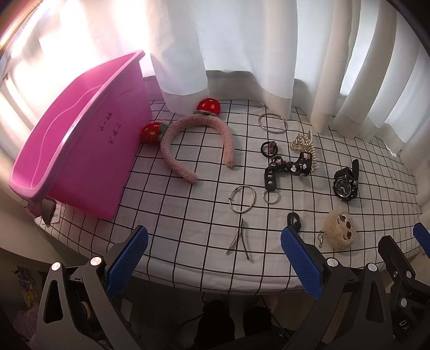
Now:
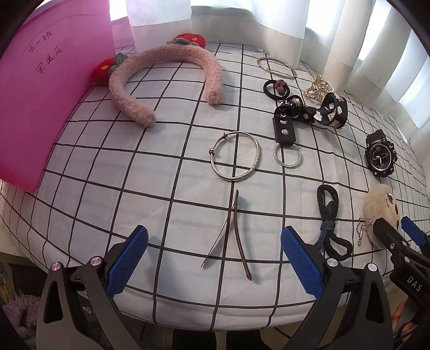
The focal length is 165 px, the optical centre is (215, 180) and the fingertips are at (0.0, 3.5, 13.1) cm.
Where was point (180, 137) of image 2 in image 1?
[212, 190]
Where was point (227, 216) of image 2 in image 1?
[237, 230]
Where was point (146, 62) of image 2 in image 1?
[180, 128]
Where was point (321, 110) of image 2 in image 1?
[296, 163]
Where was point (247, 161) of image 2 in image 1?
[248, 202]
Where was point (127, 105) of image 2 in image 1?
[180, 171]
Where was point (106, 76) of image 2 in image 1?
[155, 141]
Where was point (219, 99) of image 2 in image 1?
[232, 164]
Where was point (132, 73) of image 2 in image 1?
[172, 137]
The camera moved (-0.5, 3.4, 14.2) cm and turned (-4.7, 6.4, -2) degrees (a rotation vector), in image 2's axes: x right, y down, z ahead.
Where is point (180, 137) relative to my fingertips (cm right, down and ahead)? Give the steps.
Match in image 1: (212, 190)
Lens distortion: small
Without the rotation = (212, 190) rotated by (4.7, -6.4, 2) degrees = (193, 176)
Parallax in y = 176 - 137 = 39 px
Pixels from centre = 176 - 180 = -4 px
Depth = (focal length * move down - pixels from centre * move ahead) / parallax = (165 * 3.4 - (-4) * 14.2) / 39 = (561 - (-56.8)) / 39 = 617.8 / 39 = 15.8 cm
Right of the camera: about -3.5 cm
Down from the camera: about -4.2 cm
From the fingertips = (right, down, depth) - fingertips = (-3.5, -4.2, 15.8) - (0.0, 3.5, 13.1) = (-3.5, -7.7, 2.7) cm
Between the fingers? no
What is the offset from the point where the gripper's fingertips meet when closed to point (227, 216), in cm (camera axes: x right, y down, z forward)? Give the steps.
Match in image 1: (237, 230)
Lens distortion: too large to triangulate
Depth: about 12.7 cm
Right of the camera = (x - centre x) * depth / focal length = (227 - 215) * 12.7 / 165 = 0.9 cm
Down from the camera = (y - centre y) * depth / focal length = (216 - 180) * 12.7 / 165 = 2.8 cm
From the fingertips = (right, down, depth) - fingertips = (0.9, 2.8, 12.7) - (0.0, 3.5, 13.1) = (0.9, -0.7, -0.4) cm
Between the fingers? yes
